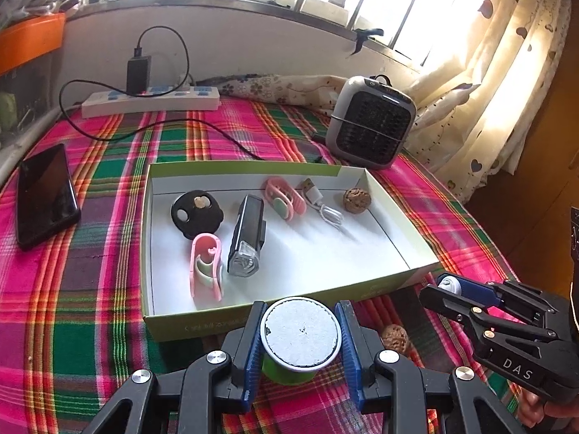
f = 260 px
**Listing them left to right as the camera sees them, which should I name first, the walnut or the black lamp?
[a] the black lamp
[b] the walnut**
[a]

**Which side of the black disc would you tap to send it toward the middle of the picture, right or left?
[a] right
[b] left**
[b]

**Wedging a spacer between the black lamp and the walnut, should it be placed just left or right of the walnut in the image?
[a] left
[b] right**
[a]

